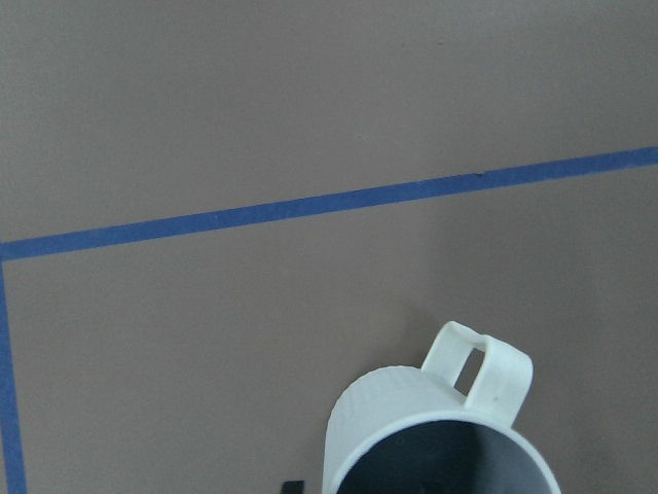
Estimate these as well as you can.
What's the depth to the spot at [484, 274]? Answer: 262 millimetres.
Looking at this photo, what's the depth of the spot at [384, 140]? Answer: 266 millimetres.
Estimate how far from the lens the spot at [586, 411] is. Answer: 258 millimetres.
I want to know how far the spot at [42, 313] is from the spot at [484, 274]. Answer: 240 millimetres.
